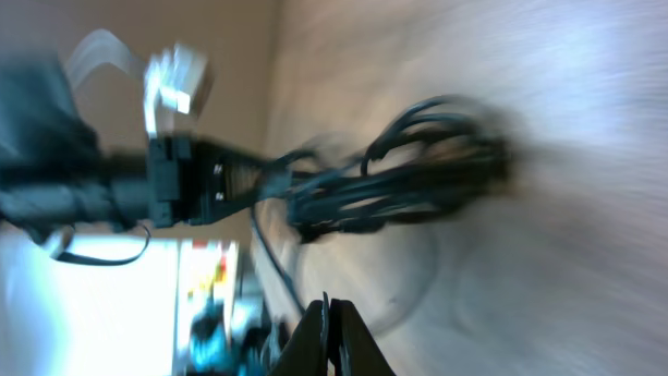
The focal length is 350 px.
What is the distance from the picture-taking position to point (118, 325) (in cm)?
216.4

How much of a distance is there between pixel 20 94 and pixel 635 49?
0.324m

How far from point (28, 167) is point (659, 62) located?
348mm

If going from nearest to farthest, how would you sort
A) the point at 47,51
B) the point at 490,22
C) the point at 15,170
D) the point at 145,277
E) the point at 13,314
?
the point at 490,22
the point at 15,170
the point at 47,51
the point at 13,314
the point at 145,277

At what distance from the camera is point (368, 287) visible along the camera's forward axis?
1.103 feet

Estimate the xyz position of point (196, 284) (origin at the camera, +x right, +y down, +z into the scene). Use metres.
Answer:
(-0.921, 0.650, 2.364)

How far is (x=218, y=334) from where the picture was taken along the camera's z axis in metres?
2.266

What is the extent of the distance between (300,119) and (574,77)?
0.458 meters

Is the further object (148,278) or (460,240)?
(148,278)

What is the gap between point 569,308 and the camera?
0.526 feet

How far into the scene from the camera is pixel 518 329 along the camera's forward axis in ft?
0.605

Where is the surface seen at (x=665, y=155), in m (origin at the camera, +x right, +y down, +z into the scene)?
(0.123, -0.012, 0.130)

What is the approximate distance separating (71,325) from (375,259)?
226.4 cm

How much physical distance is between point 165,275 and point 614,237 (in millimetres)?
2590

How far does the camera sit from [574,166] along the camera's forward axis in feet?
0.529

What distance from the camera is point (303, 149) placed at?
0.556m

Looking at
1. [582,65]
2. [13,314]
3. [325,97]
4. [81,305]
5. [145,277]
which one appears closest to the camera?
[582,65]

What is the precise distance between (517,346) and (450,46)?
19.2 cm

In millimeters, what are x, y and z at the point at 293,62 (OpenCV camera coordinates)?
(-73, -229, 643)

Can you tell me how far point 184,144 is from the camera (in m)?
0.241

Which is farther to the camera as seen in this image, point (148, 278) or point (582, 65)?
point (148, 278)

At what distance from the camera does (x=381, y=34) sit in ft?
1.112
